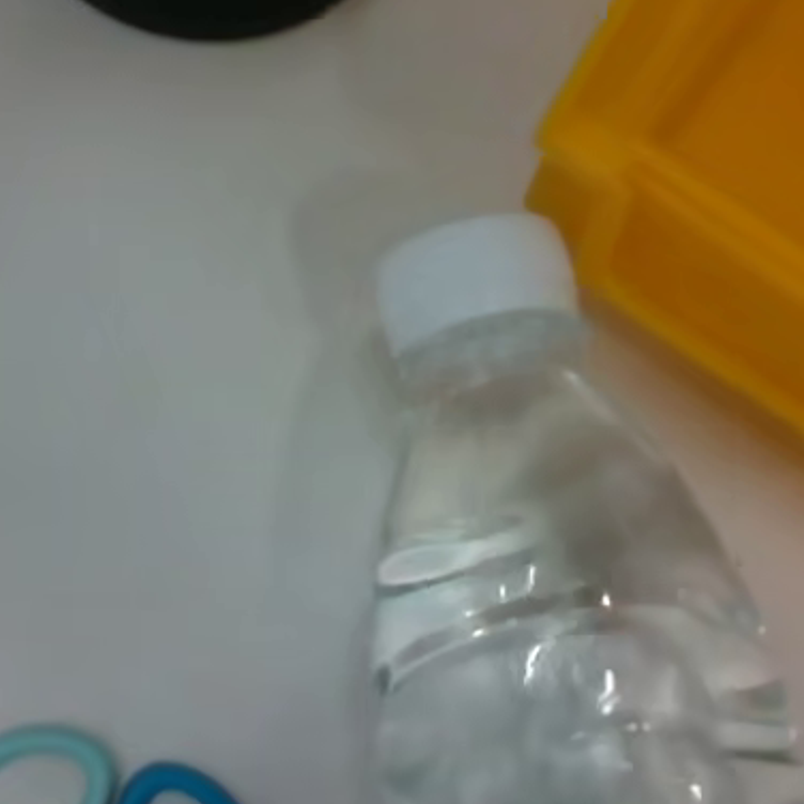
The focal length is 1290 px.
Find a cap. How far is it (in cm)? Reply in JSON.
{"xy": [475, 268], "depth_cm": 19.7}
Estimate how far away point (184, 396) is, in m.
0.235
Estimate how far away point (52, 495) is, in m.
0.228
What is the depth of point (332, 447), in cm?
23.4
